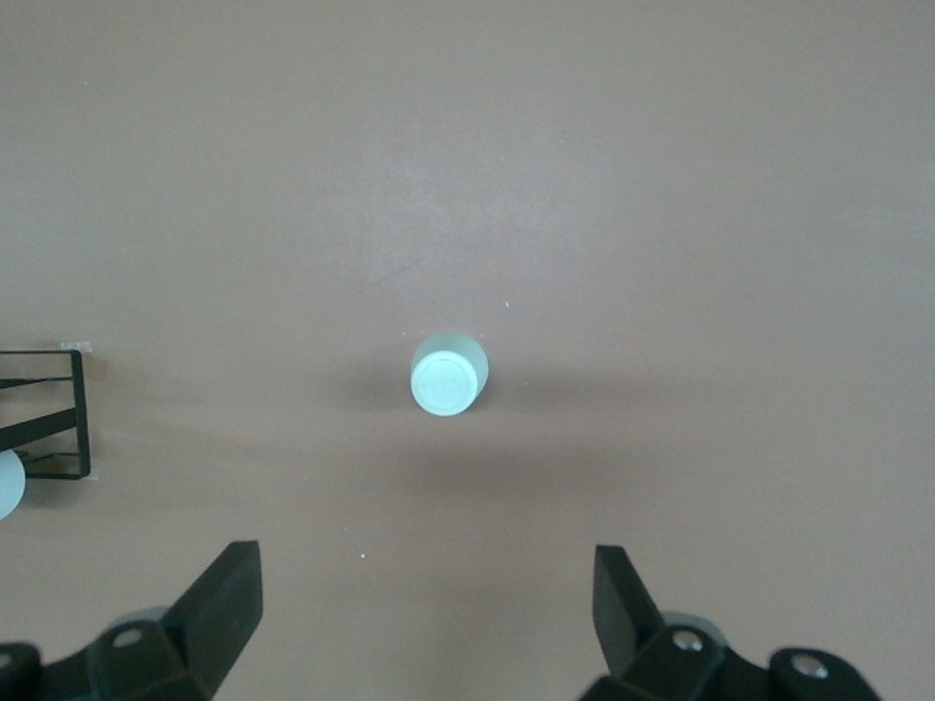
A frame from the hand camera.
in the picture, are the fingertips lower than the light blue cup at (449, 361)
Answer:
yes
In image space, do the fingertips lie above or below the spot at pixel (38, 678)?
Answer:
above
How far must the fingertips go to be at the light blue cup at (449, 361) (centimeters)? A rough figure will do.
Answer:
31 cm
